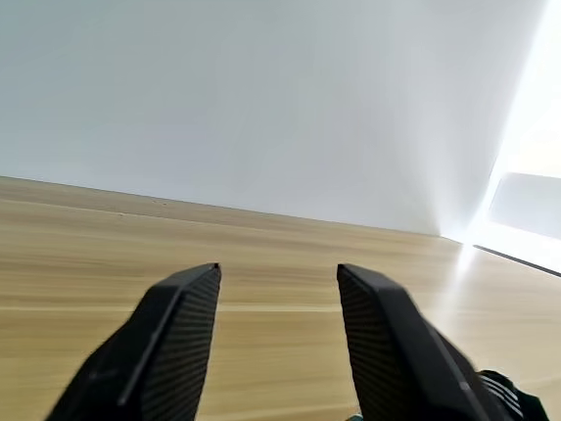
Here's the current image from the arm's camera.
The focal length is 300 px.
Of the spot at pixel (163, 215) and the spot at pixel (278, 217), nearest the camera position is the spot at pixel (163, 215).
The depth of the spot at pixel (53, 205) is 47.3 centimeters.
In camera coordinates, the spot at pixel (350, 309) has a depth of 8.7 centimeters.
